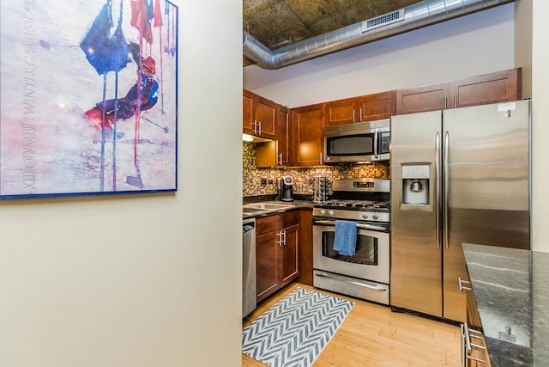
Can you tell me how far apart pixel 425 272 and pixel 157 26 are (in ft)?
8.85

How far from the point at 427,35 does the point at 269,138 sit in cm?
216

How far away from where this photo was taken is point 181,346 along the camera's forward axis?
4.13ft

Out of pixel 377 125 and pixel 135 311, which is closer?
pixel 135 311

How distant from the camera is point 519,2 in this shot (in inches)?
94.9

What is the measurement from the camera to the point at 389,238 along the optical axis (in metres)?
2.55

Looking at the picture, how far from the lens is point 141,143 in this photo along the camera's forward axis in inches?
41.8

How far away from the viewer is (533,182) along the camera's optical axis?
79.4 inches

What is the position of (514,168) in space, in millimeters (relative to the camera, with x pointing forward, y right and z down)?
(2045, 1873, -114)

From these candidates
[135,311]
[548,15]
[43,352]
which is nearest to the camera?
[43,352]

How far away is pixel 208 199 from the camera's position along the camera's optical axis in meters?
1.40

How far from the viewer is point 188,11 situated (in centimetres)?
127

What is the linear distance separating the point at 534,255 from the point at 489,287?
0.60 meters

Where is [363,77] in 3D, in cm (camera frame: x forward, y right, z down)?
(340, 115, -137)

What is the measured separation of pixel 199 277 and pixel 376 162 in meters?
2.63

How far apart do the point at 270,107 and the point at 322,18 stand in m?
1.14

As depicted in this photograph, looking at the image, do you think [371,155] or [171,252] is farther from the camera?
[371,155]

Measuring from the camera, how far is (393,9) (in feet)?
9.23

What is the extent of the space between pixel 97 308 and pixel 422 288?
2511mm

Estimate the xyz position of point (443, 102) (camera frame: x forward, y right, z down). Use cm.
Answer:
(256, 165, -79)

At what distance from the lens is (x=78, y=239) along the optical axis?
92cm

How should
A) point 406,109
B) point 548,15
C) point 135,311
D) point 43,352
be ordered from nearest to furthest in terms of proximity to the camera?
point 43,352, point 135,311, point 548,15, point 406,109

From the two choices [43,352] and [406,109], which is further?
[406,109]
